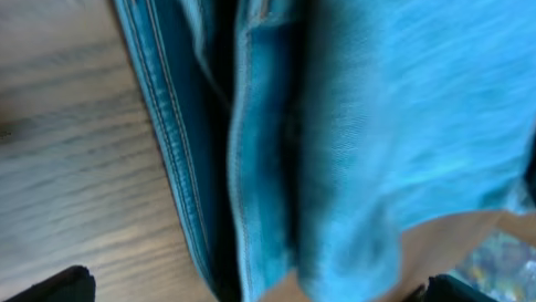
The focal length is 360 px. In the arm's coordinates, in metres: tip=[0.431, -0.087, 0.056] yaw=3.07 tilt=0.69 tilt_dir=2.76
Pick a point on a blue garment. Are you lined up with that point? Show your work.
Blue garment: at (345, 132)
Spot straight below the gripper: (154, 164)
Gap right in the image ≈ 0.051 m
Gap up in the image ≈ 0.019 m
Image right, in the arm's axes = (cos(yaw), sin(yaw)) = (cos(3.07), sin(3.07)) = (-0.997, 0.072)
Image up, in the arm's axes = (-sin(yaw), cos(yaw)) = (-0.072, -0.997)
Move = gap right · image right + gap up · image up = 0.051 · (-0.997, 0.072) + 0.019 · (-0.072, -0.997) = (-0.052, -0.015) m
Target = tip + move = (0.431, -0.087) + (-0.052, -0.015) = (0.379, -0.102) m
Distance to move = √((-0.052)² + (-0.015)²) = 0.054 m
Lined up (within 0.02 m)? 0.054 ≥ 0.02, so no
